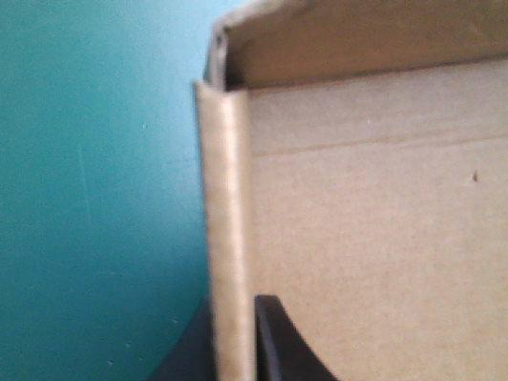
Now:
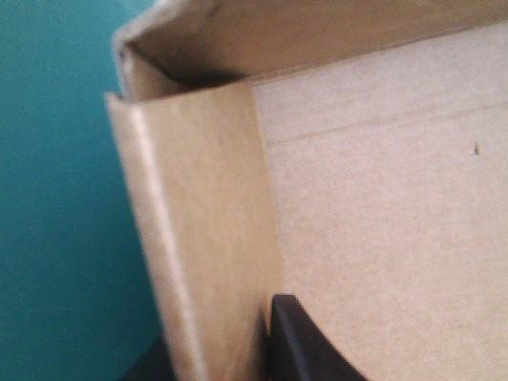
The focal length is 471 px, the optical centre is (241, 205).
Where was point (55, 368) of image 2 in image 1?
[106, 318]
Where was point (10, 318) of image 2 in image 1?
[83, 278]
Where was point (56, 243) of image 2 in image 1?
[126, 231]
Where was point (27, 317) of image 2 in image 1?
[95, 279]
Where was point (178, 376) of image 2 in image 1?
on the gripper
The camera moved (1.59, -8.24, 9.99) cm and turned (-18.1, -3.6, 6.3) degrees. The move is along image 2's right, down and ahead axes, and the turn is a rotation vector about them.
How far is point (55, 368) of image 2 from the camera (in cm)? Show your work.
In image 1: (106, 318)
Lens distortion: small
Without the rotation = (106, 318) rotated by (18.1, 3.6, -6.3) degrees = (146, 179)
Parallax in y = 179 - 368 = -189 px
Pixels from centre = 179 - 205 = -26 px
Depth = (focal length · move down - pixels from centre · move ahead) / parallax = (471 · (-8.24) - (-26) · 9.99) / (-189) = (-3881.04 - (-259.74)) / (-189) = -3621.3 / (-189) = 19.2 cm
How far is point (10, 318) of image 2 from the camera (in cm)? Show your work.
In image 1: (83, 278)
Lens distortion: small
Without the rotation = (83, 278) rotated by (18.1, 3.6, -6.3) degrees = (117, 143)
Parallax in y = 143 - 318 = -175 px
Pixels from centre = 143 - 205 = -62 px
Depth = (focal length · move down - pixels from centre · move ahead) / parallax = (471 · (-8.24) - (-62) · 9.99) / (-175) = (-3881.04 - (-619.38)) / (-175) = -3261.66 / (-175) = 18.6 cm
